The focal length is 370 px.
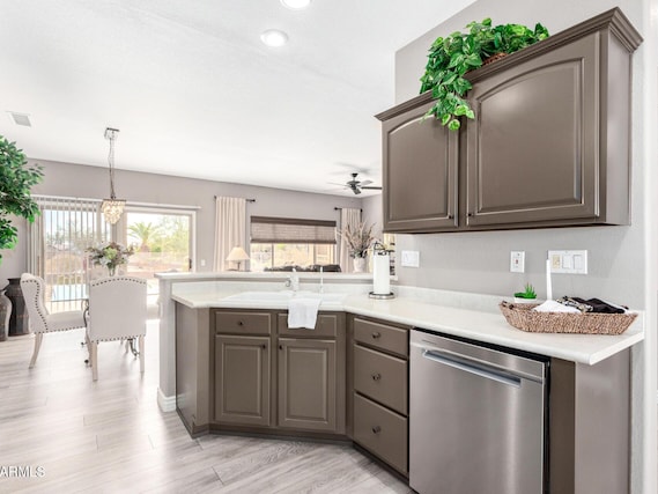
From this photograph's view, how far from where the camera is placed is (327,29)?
2.41 meters

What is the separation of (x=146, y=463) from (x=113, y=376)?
6.08ft

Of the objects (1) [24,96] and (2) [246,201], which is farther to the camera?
(2) [246,201]

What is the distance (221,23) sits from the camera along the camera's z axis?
2.36m

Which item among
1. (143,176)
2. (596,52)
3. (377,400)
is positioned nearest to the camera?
(596,52)

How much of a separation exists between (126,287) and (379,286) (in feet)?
8.53

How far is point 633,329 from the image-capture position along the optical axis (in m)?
1.59

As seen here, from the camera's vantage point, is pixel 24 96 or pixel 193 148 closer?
pixel 24 96

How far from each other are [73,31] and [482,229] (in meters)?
2.82

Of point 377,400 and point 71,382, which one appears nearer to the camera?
point 377,400

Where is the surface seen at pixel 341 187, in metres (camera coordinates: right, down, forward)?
(0.28, -1.29, 8.18)

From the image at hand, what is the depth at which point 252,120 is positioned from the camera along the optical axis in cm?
404

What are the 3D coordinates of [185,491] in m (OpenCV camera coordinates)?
(-0.74, 1.26, 1.95)

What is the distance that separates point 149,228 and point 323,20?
552 centimetres

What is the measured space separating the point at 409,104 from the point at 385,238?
5300 millimetres

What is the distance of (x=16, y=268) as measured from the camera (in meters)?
5.67

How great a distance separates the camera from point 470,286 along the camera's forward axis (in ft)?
7.52

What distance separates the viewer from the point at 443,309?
221 centimetres

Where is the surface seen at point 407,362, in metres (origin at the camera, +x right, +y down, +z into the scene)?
(0.40, 0.59, 1.91)

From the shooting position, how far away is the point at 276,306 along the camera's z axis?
2.36 m

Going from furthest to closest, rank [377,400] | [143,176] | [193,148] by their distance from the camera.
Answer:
[143,176] → [193,148] → [377,400]

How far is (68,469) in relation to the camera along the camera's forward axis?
215 cm

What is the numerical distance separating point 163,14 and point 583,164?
241cm
